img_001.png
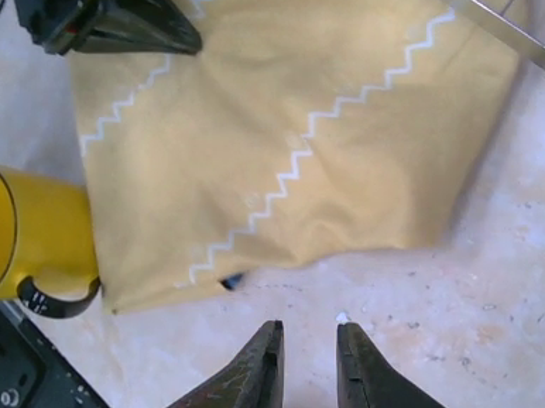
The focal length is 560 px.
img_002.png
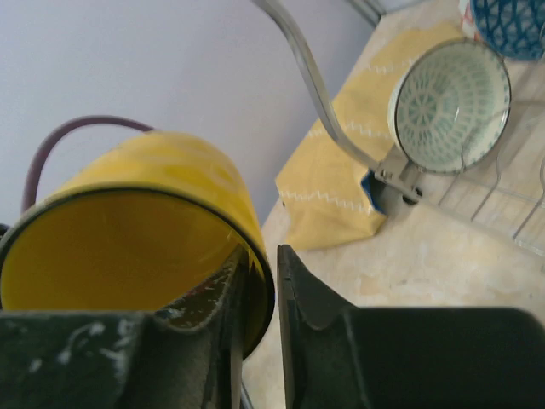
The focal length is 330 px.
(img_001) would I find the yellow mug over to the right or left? Left.
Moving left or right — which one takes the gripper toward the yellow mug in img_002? Left.
